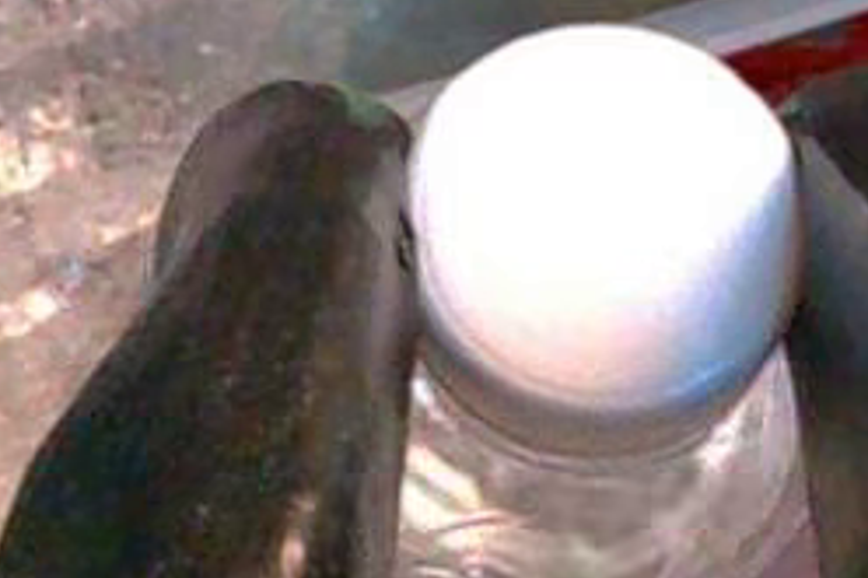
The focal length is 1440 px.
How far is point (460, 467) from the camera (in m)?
0.105
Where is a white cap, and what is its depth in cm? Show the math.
Location: (603, 176)
Endpoints: (605, 29), (605, 450)
Apparent span = 450 - 29 = 421 px
True span ~ 2.7 cm
Depth = focal length * true span / apparent span = 1440 * 2.7 / 421 = 9.2 cm
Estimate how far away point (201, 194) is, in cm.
8.6
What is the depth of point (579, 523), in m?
0.110
